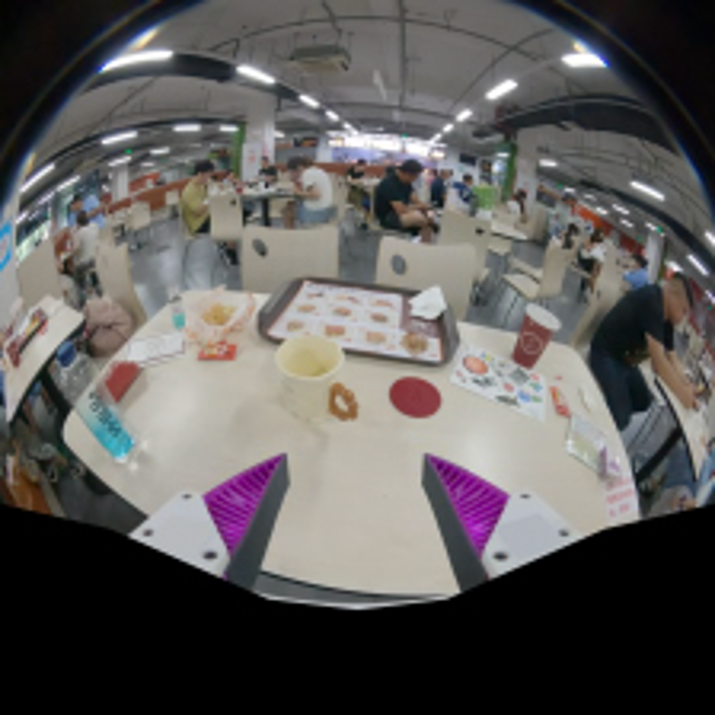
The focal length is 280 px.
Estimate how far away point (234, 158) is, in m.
5.111
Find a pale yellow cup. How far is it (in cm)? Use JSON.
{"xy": [308, 365], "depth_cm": 41.5}
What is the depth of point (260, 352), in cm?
51.7
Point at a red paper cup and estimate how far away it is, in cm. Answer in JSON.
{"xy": [537, 330], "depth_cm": 48.2}
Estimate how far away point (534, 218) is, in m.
4.787
